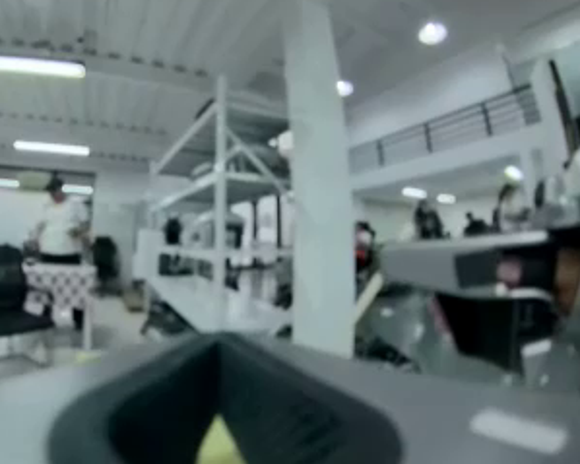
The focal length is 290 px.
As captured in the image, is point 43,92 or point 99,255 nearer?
point 43,92

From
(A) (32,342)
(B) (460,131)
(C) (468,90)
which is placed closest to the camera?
(A) (32,342)

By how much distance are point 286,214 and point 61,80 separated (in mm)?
6132

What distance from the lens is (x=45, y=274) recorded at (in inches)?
76.41

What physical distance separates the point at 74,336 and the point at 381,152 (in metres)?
7.90

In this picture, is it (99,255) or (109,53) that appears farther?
(99,255)

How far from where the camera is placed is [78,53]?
194.6 cm

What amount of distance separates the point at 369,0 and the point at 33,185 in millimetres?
5506

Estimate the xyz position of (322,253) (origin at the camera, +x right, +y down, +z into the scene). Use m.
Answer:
(0.165, 0.107, 1.500)

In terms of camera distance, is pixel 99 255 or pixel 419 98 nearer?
pixel 99 255

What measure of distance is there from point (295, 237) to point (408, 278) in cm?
143.7

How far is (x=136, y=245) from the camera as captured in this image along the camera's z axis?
203.73 inches

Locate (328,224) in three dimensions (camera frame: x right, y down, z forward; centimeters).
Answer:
(19.8, -3.8, 152.7)

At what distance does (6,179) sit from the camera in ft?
11.16

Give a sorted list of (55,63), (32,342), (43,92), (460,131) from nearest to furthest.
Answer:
(55,63)
(32,342)
(43,92)
(460,131)

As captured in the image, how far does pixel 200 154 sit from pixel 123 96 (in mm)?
1678

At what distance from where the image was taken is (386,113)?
6.82 meters

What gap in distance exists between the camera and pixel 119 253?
4.94 m

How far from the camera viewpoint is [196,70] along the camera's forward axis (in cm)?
263.8

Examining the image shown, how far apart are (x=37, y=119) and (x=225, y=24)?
3347mm

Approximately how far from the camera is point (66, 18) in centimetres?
150.4

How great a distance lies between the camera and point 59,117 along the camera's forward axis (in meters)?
3.15

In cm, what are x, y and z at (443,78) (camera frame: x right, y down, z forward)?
(336.9, -305.0, 559.5)
